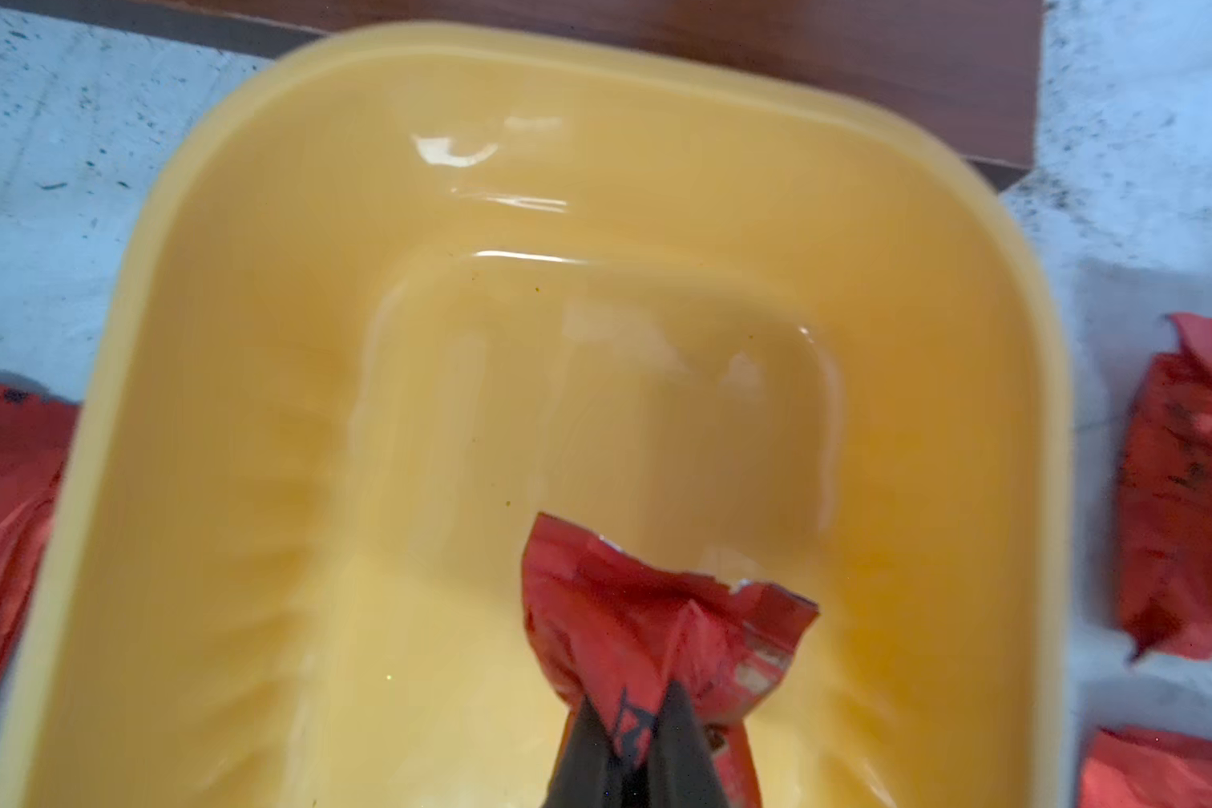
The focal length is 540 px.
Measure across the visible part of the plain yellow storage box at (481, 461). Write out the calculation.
True span: about 16.6 cm
Edge pixels: (71, 461), (1068, 461)
Span in the image = 1068 - 71 = 997 px
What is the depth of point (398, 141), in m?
0.114
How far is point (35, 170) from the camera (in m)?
0.155
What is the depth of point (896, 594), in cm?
12.8
